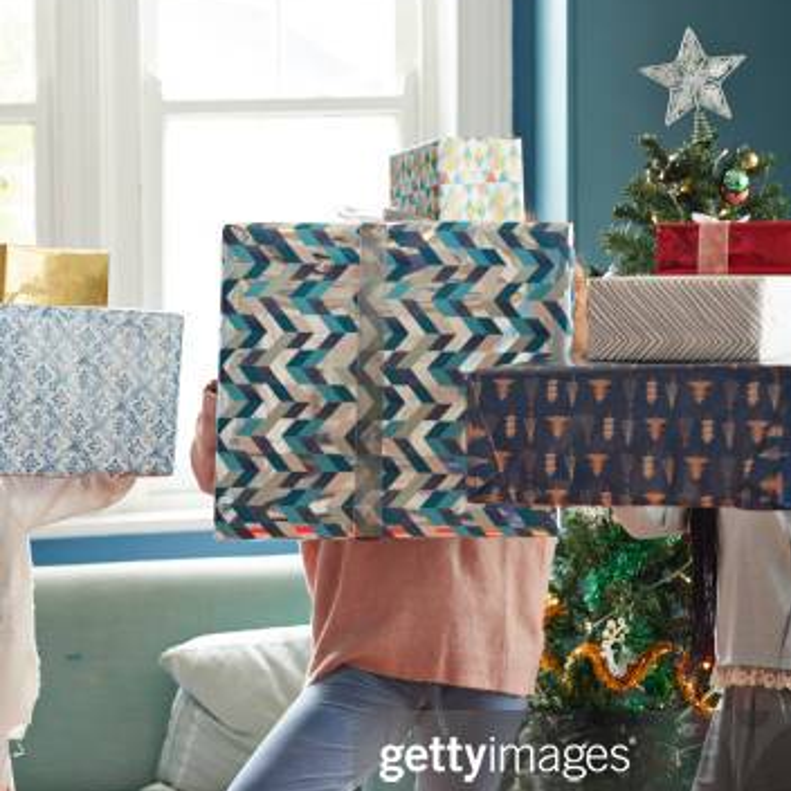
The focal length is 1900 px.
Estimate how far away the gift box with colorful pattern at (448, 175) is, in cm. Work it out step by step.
Edges: (388, 179), (524, 181)
Actual size ≈ 14.7 cm
Size in the image = √((524 − 388)² + (181 − 179)²) = 136 px
Distance from the camera = focal length × actual size / size in the image = 1900 × 14.7 / 136 = 205.4 cm
